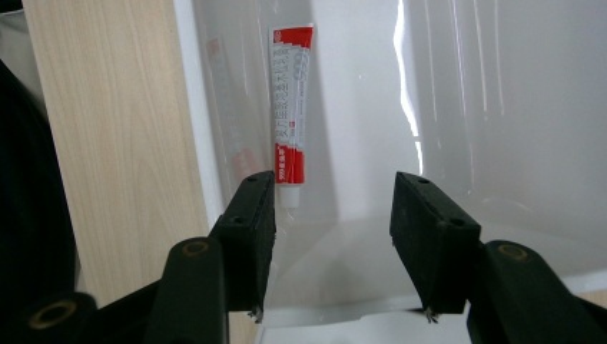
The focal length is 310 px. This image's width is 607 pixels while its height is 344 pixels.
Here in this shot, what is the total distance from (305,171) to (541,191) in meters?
0.189

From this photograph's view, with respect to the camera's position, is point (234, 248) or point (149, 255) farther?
point (149, 255)

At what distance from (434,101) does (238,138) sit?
15.6cm

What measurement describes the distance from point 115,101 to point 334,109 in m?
0.173

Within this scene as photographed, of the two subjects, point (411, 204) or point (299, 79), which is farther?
point (299, 79)

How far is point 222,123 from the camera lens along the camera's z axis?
24.7cm

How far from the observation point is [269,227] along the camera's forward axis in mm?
91

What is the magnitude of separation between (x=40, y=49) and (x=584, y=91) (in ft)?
1.396

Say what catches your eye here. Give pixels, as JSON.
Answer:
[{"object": "wall", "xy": [193, 108]}]

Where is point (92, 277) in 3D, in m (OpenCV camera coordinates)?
(-0.174, 0.087, 0.256)

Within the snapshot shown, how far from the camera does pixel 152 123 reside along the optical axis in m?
0.246

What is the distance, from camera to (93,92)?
0.245 m

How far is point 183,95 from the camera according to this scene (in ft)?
0.802

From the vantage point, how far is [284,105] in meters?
0.231

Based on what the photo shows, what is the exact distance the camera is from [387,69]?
23.9 cm

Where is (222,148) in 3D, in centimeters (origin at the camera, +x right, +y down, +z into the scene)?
(-6.4, -1.9, 24.7)

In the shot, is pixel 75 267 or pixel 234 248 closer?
pixel 234 248

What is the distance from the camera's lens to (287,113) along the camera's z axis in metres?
0.229
